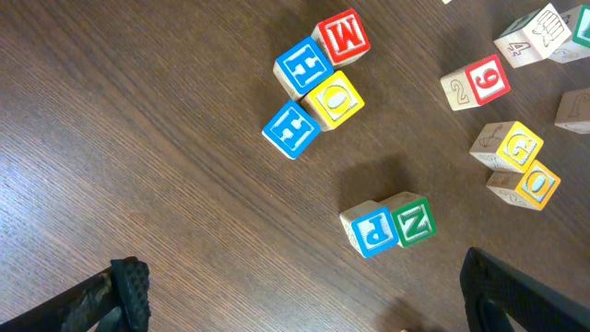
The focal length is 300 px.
Operator: Could you check whether the blue block at (373, 227) is right or left of the gripper in this image?
[A] left
[B] right
Robot: [B]
Operator: What displacement of the blue block at (373, 227), in camera-frame left/right, up/down and forward/back, would make it coincide with the blue-faced cube at (291, 130)?
[A] right 2.3in, up 2.7in, back 0.5in
[B] left 2.3in, up 2.7in, back 0.5in
[C] right 2.3in, down 2.7in, back 0.5in
[D] left 2.3in, down 2.7in, back 0.5in
Robot: [B]
